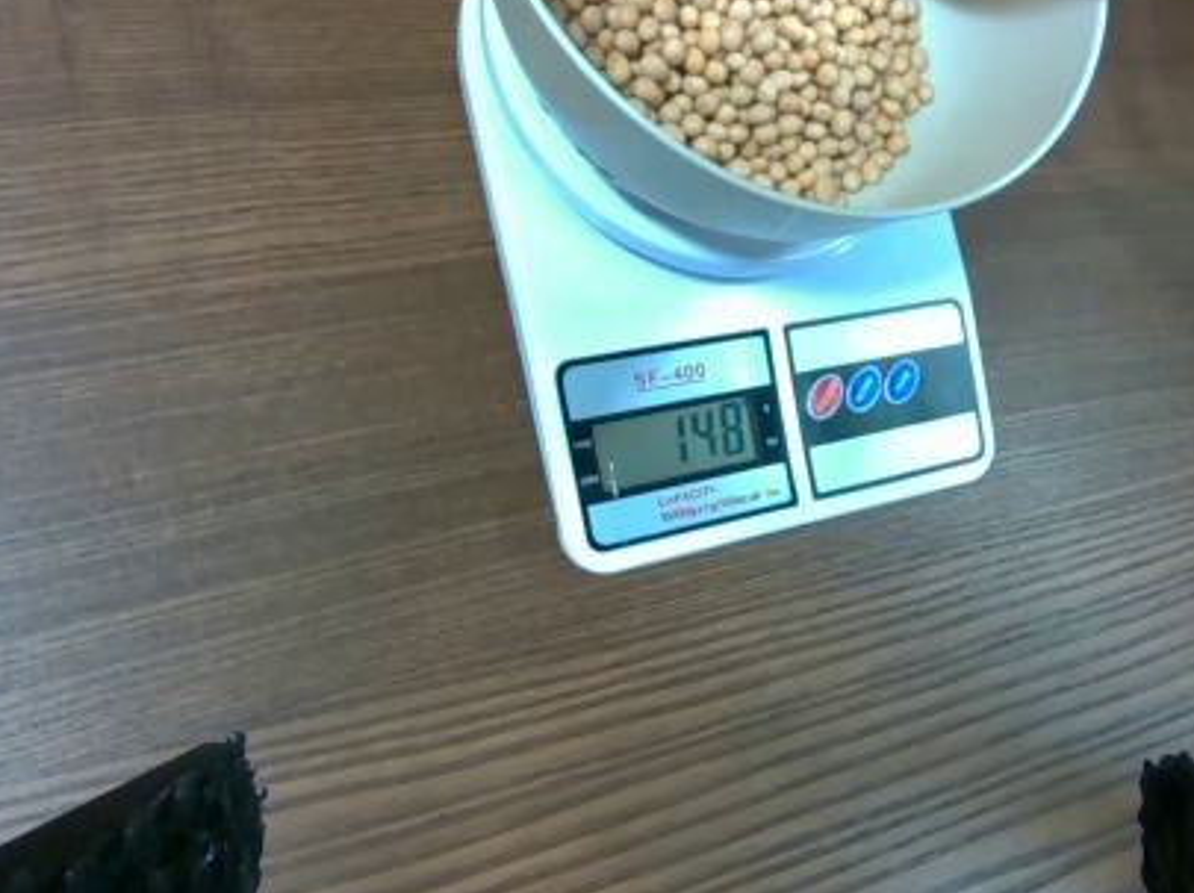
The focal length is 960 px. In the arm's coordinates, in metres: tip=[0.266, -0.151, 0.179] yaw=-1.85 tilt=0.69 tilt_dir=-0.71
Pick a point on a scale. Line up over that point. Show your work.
Scale: at (759, 369)
Where the gripper would land: (498, 683)
Offset right in the image ≈ 0.071 m
Offset up in the image ≈ 0.094 m
Image right, in the arm's axes = (cos(yaw), sin(yaw)) = (cos(-1.85), sin(-1.85)) = (-0.276, -0.961)
Image up, in the arm's axes = (-sin(yaw), cos(yaw)) = (0.961, -0.276)
Move = offset right * image right + offset up * image up = 0.071 * (-0.276, -0.961) + 0.094 * (0.961, -0.276) = (0.071, -0.094) m
Goal = tip + move = (0.266, -0.151) + (0.071, -0.094) = (0.337, -0.245) m
Length of the move = sqrt(0.071^2 + (-0.094)^2) = 0.118 m
Lined up already (within 0.02 m)? 0.118 >= 0.02, so no
